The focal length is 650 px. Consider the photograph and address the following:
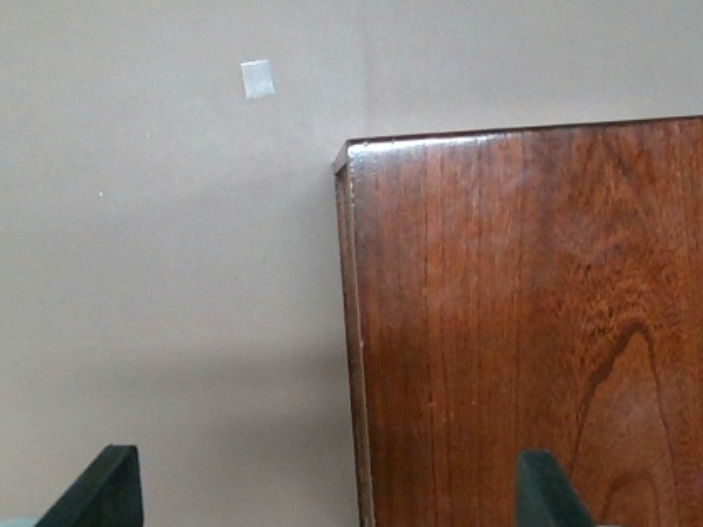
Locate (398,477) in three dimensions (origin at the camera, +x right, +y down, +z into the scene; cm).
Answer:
(2.6, 12.3, 37.0)

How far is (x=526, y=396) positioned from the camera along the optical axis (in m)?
0.371

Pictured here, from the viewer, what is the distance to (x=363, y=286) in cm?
35.8

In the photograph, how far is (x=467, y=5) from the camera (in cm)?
55.1

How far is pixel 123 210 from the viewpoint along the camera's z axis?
545 mm

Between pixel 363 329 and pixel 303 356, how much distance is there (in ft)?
0.709

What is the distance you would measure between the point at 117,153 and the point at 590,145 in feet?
1.241

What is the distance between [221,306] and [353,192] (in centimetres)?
24.6

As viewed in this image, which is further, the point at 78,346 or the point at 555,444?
the point at 78,346

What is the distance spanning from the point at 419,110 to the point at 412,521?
0.336 meters

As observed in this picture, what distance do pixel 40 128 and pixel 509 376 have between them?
42.9 centimetres

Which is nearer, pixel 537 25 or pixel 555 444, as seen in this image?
pixel 555 444

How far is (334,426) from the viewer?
0.574m

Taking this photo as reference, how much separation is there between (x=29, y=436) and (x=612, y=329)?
485 mm

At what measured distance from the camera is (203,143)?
0.545 metres

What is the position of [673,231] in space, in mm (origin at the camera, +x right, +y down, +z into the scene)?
(181, -18, 368)

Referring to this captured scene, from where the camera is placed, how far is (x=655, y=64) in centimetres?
56.7

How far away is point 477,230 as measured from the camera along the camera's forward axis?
0.359 metres

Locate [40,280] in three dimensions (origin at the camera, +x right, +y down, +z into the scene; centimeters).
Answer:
(-26.9, 1.4, 54.5)

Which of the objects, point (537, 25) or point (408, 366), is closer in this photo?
point (408, 366)

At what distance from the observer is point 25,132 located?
20.98 inches
